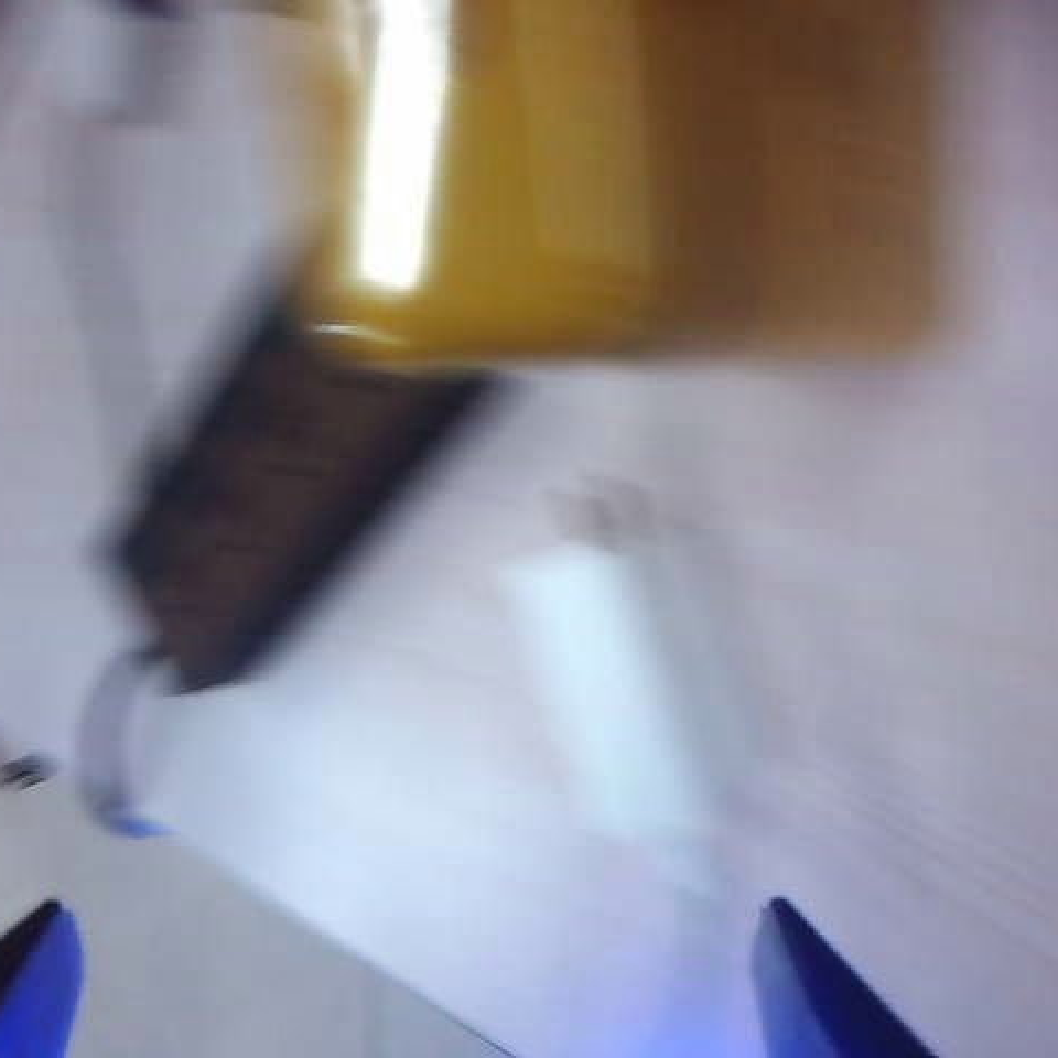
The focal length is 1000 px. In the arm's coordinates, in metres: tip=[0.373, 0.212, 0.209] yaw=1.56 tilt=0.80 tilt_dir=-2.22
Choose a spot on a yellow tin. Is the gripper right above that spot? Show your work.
Yellow tin: pixel (631, 179)
Going straight down, the gripper lands at: (969, 639)
Offset right in the picture: about -0.006 m
Offset up in the picture: about 0.077 m
Picture right, in the arm's axes = (cos(yaw), sin(yaw)) = (cos(1.56), sin(1.56)) = (0.011, 1.000)
Picture up, in the arm's axes = (-sin(yaw), cos(yaw)) = (-1.000, 0.011)
Move = offset right * picture right + offset up * picture up = -0.006 * (0.011, 1.000) + 0.077 * (-1.000, 0.011) = (-0.077, -0.005) m
New position = tip + move = (0.373, 0.212) + (-0.077, -0.005) = (0.296, 0.207) m
Length of the move = sqrt((-0.077)^2 + (-0.005)^2) = 0.077 m
Lined up (within 0.02 m)? 0.077 >= 0.02, so no
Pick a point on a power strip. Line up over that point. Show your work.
Power strip: pixel (281, 519)
Going straight down, the gripper lands at: (969, 639)
Offset right in the picture: about -0.197 m
Offset up in the picture: about 0.014 m
Picture right, in the arm's axes = (cos(yaw), sin(yaw)) = (cos(1.56), sin(1.56)) = (0.011, 1.000)
Picture up, in the arm's axes = (-sin(yaw), cos(yaw)) = (-1.000, 0.011)
Move = offset right * picture right + offset up * picture up = -0.197 * (0.011, 1.000) + 0.014 * (-1.000, 0.011) = (-0.016, -0.197) m
New position = tip + move = (0.373, 0.212) + (-0.016, -0.197) = (0.357, 0.015) m
Length of the move = sqrt((-0.016)^2 + (-0.197)^2) = 0.198 m
Lined up before the move (within 0.02 m)? 0.198 >= 0.02, so no
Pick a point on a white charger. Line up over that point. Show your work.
White charger: pixel (598, 695)
Going straight down, the gripper lands at: (969, 639)
Offset right in the picture: about -0.098 m
Offset up in the picture: about -0.031 m
Picture right, in the arm's axes = (cos(yaw), sin(yaw)) = (cos(1.56), sin(1.56)) = (0.011, 1.000)
Picture up, in the arm's axes = (-sin(yaw), cos(yaw)) = (-1.000, 0.011)
Move = offset right * picture right + offset up * picture up = -0.098 * (0.011, 1.000) + (-0.031) * (-1.000, 0.011) = (0.030, -0.098) m
New position = tip + move = (0.373, 0.212) + (0.030, -0.098) = (0.403, 0.114) m
Length of the move = sqrt(0.030^2 + (-0.098)^2) = 0.102 m
Lined up before the move (within 0.02 m)? 0.102 >= 0.02, so no
